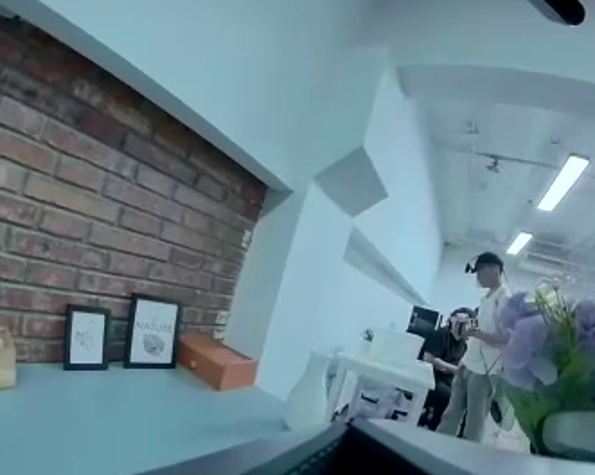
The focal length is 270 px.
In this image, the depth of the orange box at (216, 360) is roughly 0.7 metres.
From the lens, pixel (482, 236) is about 4.4 metres away.
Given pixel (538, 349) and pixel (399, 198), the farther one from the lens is pixel (399, 198).
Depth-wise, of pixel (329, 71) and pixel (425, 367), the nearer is pixel (329, 71).
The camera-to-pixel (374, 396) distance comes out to 2.3 metres.
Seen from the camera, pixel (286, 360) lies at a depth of 1.0 metres.
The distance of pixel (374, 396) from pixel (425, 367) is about 1.0 metres.
